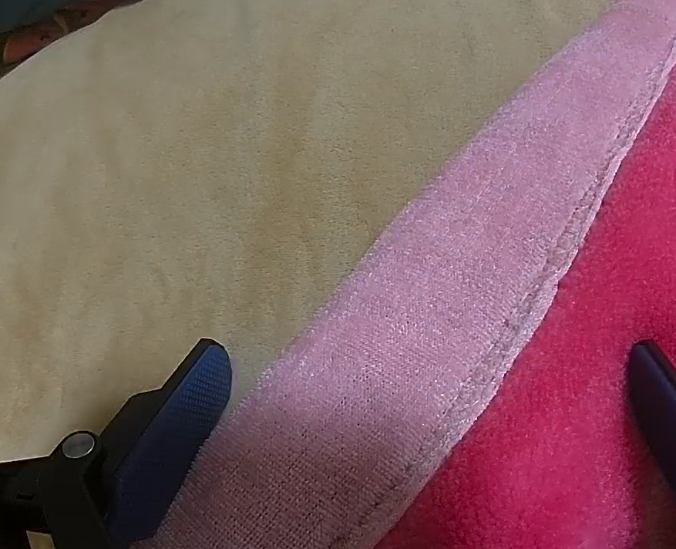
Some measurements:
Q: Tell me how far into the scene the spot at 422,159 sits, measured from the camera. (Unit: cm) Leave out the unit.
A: 11.3
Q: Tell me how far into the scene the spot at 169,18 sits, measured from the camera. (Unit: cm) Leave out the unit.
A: 14.9
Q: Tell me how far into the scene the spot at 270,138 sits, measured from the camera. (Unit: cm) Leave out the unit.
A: 11.8
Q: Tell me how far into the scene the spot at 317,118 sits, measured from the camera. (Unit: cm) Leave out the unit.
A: 12.0
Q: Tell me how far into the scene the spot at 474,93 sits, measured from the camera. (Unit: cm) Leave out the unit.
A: 11.9
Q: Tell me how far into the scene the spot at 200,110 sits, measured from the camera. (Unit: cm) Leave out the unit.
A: 12.6
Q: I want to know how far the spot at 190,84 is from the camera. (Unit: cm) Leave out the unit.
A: 13.2
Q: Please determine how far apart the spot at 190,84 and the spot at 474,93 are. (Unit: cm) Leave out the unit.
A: 8.5
